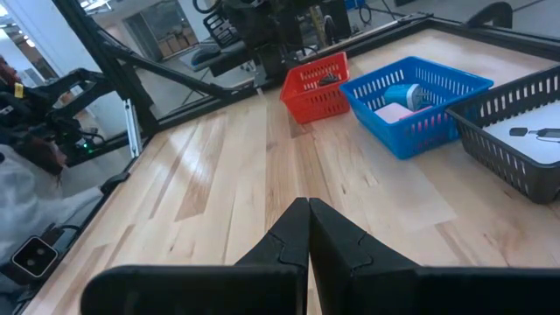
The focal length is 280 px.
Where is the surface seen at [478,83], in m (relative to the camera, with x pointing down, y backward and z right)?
(-0.078, -0.288, 0.202)

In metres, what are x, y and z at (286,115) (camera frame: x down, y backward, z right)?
(-0.083, -0.540, 0.011)

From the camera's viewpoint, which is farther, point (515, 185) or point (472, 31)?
point (472, 31)

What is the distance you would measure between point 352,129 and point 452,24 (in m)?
0.366

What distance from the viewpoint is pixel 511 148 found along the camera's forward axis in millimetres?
217

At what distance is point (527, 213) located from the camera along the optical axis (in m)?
0.220

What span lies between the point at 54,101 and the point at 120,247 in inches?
21.06

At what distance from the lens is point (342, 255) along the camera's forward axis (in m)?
0.064

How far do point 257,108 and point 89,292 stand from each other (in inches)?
23.72

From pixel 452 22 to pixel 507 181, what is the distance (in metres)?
0.476

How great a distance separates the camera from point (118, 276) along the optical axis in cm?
3.5

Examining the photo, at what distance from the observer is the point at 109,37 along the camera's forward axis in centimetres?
64.6

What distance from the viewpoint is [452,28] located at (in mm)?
565

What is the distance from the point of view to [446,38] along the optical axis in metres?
0.560

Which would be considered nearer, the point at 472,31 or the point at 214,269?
the point at 214,269

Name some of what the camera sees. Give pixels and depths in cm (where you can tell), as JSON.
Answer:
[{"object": "blue basket", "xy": [411, 105], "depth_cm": 36.2}, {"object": "black basket", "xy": [525, 141], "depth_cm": 25.4}, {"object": "pink cube", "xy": [394, 112], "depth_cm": 34.9}, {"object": "red basket", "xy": [315, 87]}]

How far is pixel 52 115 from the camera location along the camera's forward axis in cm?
71.7
